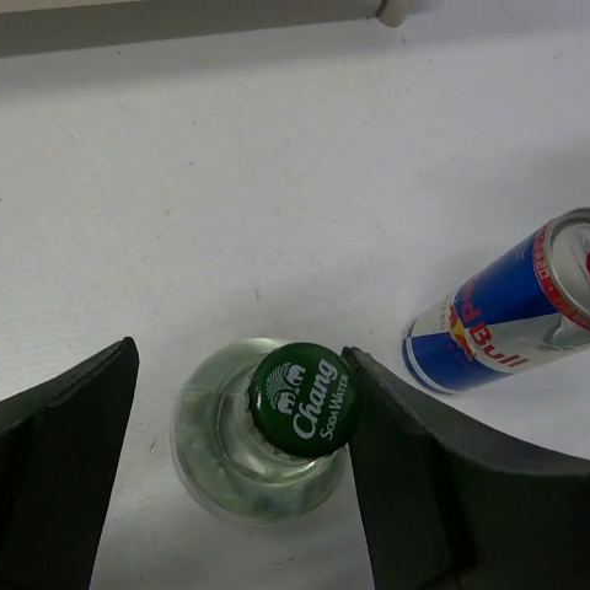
The span of the green cap from edge to edge is 25 mm.
In the comparison between the can and the bottle, the closer to the camera is the bottle.
The distance separating the bottle seen at column 267, row 411 and the green cap seen at column 302, row 393 is roughly 9 mm.
In camera coordinates, the green cap has a depth of 108 mm.
